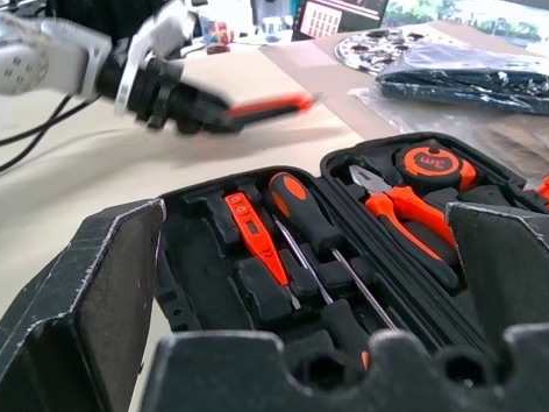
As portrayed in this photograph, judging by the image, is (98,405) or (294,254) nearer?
(98,405)

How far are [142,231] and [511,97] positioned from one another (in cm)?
50.9

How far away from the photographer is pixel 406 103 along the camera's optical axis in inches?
21.77

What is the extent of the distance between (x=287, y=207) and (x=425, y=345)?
14.0cm

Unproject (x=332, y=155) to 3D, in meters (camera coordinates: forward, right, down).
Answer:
(0.403, 0.051, -0.044)

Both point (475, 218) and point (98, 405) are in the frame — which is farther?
point (475, 218)

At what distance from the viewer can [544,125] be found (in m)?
0.46

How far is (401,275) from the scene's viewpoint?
28.5 centimetres

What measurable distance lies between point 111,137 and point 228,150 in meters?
0.13

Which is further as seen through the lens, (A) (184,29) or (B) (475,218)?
(A) (184,29)

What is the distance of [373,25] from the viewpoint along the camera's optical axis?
959 millimetres

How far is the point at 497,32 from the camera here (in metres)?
0.97

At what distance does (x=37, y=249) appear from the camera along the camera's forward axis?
1.153 ft

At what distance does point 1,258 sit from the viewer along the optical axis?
344 mm

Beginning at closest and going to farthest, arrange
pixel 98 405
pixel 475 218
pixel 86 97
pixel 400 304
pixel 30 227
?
1. pixel 98 405
2. pixel 475 218
3. pixel 400 304
4. pixel 30 227
5. pixel 86 97

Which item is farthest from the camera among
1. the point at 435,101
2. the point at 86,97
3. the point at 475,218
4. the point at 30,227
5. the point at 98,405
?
the point at 435,101

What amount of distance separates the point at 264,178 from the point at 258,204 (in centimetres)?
3.0

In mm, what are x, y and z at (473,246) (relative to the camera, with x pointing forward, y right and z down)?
(93, 40, 8)

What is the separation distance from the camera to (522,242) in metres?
0.07

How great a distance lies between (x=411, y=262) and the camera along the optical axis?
0.29m

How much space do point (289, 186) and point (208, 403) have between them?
315 millimetres

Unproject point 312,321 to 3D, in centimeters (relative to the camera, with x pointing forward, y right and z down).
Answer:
(27.9, 2.3, 7.0)

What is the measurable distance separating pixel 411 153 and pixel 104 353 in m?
0.37
